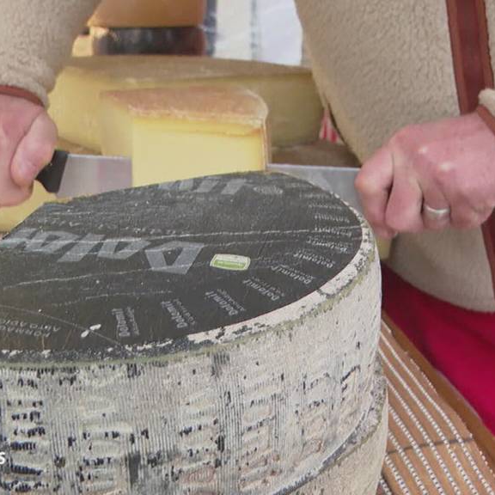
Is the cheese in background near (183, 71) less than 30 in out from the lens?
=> nope
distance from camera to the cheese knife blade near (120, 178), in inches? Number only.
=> 35.3
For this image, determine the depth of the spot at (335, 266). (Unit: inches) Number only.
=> 23.4
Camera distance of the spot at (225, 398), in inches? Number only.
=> 21.3
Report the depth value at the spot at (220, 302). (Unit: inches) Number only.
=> 22.1
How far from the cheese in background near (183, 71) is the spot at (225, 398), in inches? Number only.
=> 27.5
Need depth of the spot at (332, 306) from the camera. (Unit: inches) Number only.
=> 22.4
